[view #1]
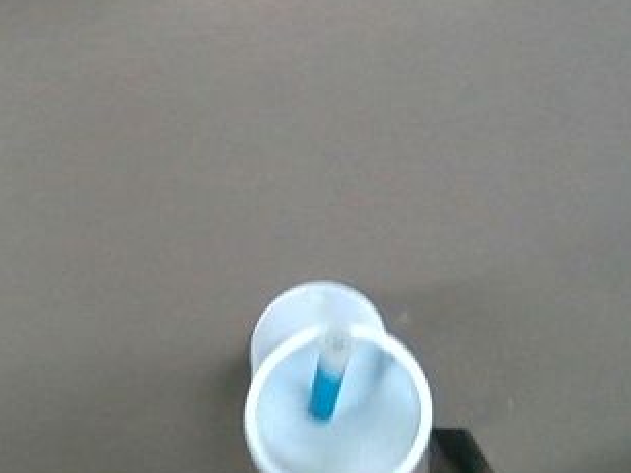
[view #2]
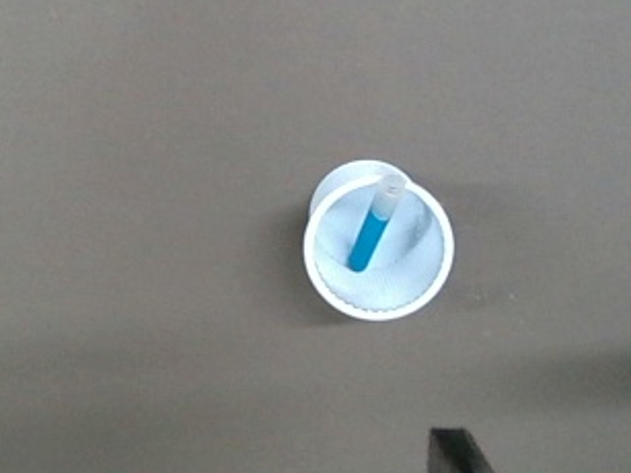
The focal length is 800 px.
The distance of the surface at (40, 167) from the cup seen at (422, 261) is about 281mm.
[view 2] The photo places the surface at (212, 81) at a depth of 560mm.
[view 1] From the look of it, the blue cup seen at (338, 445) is 455mm from the camera.
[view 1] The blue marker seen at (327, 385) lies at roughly 421mm from the camera.
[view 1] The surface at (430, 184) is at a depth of 476mm.
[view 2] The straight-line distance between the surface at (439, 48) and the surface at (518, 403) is 271mm.
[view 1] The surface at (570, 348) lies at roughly 504mm from the camera.
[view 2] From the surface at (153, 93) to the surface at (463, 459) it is 464mm.
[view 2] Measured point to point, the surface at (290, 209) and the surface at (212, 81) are 108mm apart.
